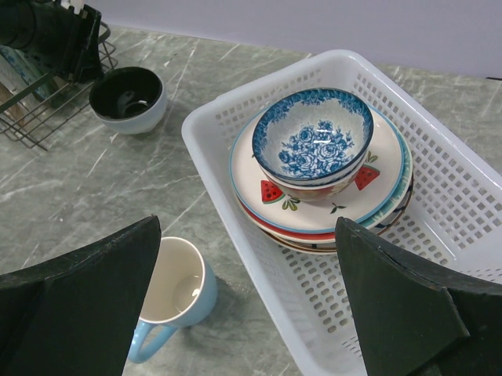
Which is closer, the white perforated plastic bin near [471, 204] or the blue floral bowl near [312, 145], to the gripper fingertips? the blue floral bowl
